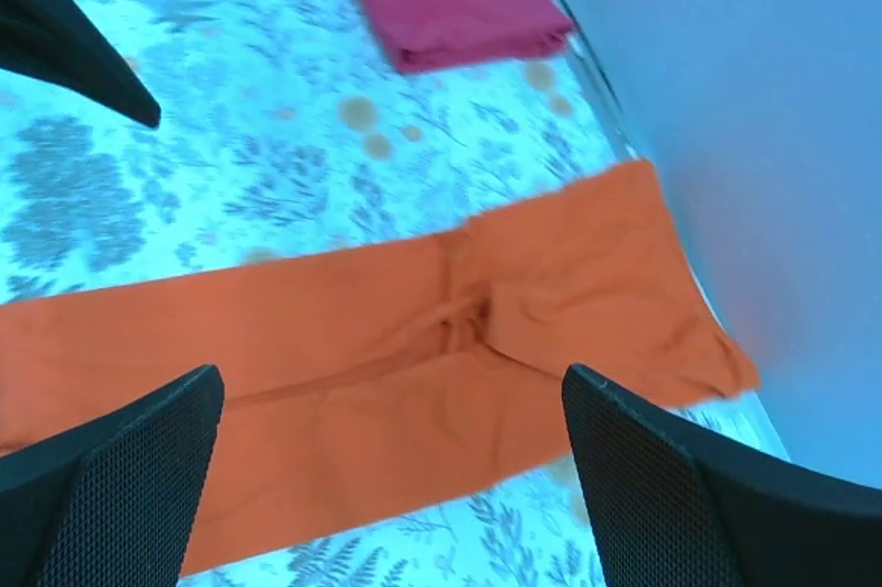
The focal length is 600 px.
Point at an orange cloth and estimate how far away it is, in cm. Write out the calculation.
Position in the image: (393, 370)
Edges: (341, 253), (400, 513)
Size in the image = sqrt((400 - 341)^2 + (513 - 253)^2) = 267 px
True size: about 21.2 cm
Depth = focal length * true size / size in the image = 600 * 21.2 / 267 = 47.6 cm
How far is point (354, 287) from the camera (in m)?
0.49
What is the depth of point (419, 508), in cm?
44.2
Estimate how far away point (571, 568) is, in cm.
45.0
